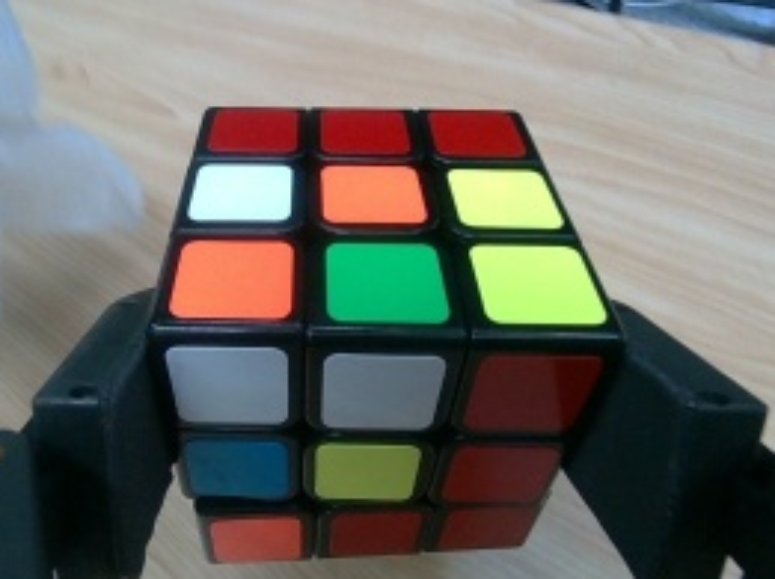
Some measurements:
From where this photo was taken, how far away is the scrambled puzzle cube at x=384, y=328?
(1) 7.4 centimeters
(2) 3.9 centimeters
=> (1) 7.4 centimeters
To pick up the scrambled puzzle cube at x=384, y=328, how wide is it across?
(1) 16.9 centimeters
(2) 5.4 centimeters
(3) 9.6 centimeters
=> (2) 5.4 centimeters
